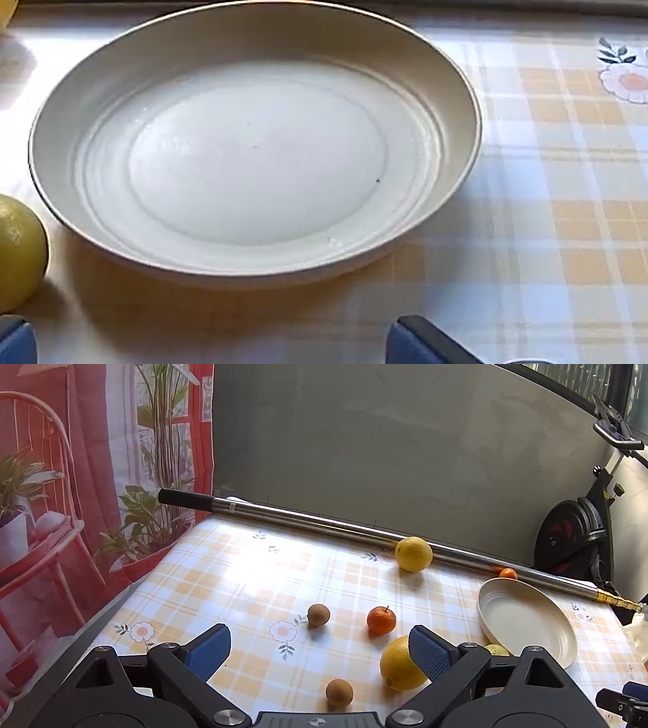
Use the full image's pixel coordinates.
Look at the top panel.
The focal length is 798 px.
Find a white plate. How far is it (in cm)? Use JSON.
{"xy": [434, 114], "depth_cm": 35.2}
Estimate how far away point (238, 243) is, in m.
0.313
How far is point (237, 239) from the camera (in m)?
0.315
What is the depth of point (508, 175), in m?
0.332
